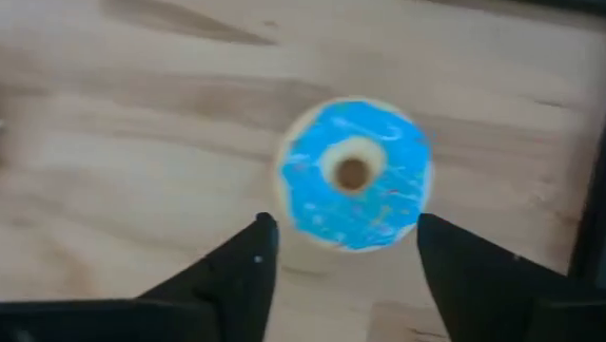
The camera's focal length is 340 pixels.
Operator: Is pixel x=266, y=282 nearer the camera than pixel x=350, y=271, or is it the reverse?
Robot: pixel x=266, y=282
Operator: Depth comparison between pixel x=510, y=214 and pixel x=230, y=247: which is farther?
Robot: pixel x=510, y=214
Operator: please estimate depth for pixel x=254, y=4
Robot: 193 mm
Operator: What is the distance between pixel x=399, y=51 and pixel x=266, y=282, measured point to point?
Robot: 153 mm
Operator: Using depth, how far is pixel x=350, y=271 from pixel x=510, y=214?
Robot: 98 mm
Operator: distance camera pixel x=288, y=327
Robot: 207 mm
